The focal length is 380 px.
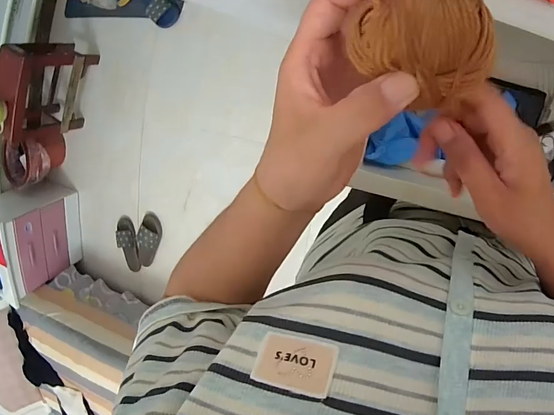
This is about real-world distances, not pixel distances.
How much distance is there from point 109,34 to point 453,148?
1671mm

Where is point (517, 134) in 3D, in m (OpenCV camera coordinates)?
(0.130, -0.041, 0.177)

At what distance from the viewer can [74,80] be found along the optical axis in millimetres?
1407

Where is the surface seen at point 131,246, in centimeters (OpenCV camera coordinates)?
(-69.1, 17.8, 170.1)

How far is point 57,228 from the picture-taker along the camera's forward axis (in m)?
1.673

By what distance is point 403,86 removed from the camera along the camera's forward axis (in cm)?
14.5

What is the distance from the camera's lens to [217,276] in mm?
296

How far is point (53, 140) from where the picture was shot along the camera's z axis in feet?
5.358

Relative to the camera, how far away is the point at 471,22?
12.2cm

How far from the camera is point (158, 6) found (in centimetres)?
129.2

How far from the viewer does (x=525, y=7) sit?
0.766 ft

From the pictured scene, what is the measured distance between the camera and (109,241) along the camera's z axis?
1.753 metres

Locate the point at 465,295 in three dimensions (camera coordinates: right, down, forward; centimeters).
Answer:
(10.9, 5.4, 20.3)
